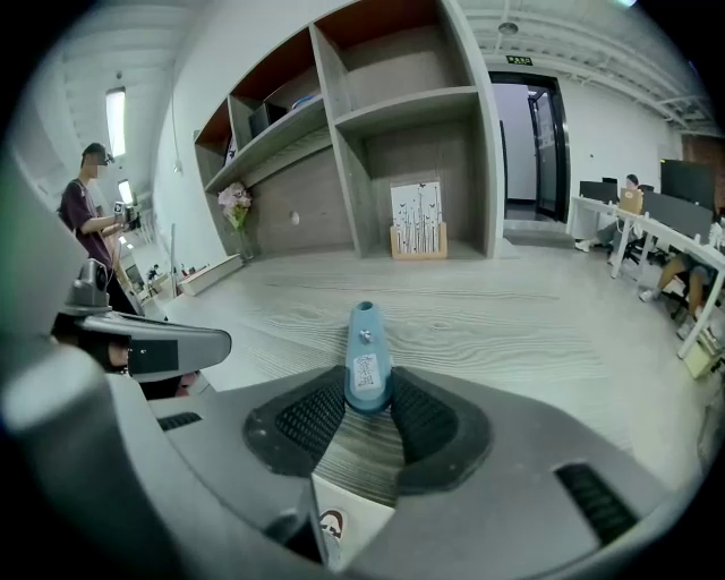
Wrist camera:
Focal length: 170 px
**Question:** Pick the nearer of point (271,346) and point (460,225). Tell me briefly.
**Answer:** In the comparison between point (271,346) and point (460,225), the closer to the camera is point (271,346).

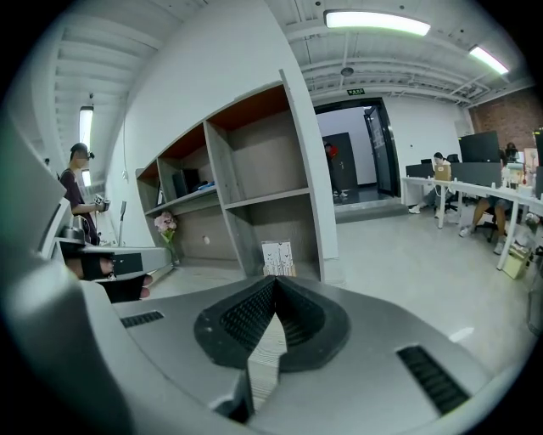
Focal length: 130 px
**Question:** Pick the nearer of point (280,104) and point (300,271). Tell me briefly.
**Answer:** In the comparison between point (280,104) and point (300,271), the closer to the camera is point (280,104).

